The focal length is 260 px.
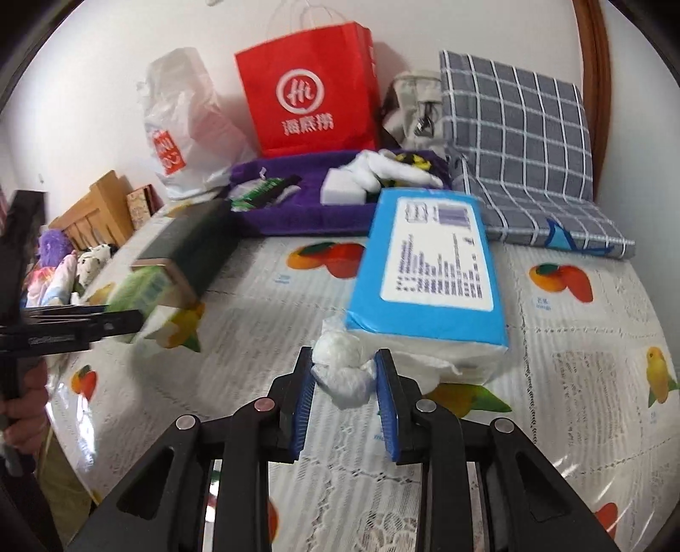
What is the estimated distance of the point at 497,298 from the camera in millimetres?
129

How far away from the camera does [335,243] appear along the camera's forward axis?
278mm

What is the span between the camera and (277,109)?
380 mm

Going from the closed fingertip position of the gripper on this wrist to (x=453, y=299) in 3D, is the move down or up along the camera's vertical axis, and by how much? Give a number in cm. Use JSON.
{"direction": "up", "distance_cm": 3.1}

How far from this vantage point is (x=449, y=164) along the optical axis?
31.2 cm

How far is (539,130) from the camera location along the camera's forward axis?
0.255 m

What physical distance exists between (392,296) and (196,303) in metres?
0.208

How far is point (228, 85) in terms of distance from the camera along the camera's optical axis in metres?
0.434

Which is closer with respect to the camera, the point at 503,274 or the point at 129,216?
the point at 503,274

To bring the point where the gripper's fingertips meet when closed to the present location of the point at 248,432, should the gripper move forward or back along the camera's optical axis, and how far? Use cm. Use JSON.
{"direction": "back", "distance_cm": 6.8}

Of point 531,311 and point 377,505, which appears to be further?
point 531,311

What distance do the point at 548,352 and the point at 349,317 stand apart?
0.158 metres

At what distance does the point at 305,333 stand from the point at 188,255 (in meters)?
0.147

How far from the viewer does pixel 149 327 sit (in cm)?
22.9

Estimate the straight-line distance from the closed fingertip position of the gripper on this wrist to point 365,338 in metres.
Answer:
0.015

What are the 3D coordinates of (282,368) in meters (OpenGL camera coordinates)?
(-0.046, -0.058, -0.183)

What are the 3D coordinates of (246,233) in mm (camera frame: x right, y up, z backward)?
(-120, 67, -297)

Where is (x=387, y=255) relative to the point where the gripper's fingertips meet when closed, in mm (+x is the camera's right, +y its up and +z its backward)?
(26, 58, -37)

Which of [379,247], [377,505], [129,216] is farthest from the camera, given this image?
[129,216]

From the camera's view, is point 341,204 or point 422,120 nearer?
point 341,204

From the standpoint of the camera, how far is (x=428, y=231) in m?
0.176

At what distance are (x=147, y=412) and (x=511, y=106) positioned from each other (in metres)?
0.562

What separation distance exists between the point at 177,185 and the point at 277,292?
44.0 cm

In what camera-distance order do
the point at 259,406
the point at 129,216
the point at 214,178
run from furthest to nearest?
1. the point at 129,216
2. the point at 214,178
3. the point at 259,406

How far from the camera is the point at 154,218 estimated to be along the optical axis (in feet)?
1.503

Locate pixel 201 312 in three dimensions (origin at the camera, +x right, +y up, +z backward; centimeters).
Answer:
(-14.5, -2.4, -23.5)

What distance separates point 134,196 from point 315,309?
0.941 metres
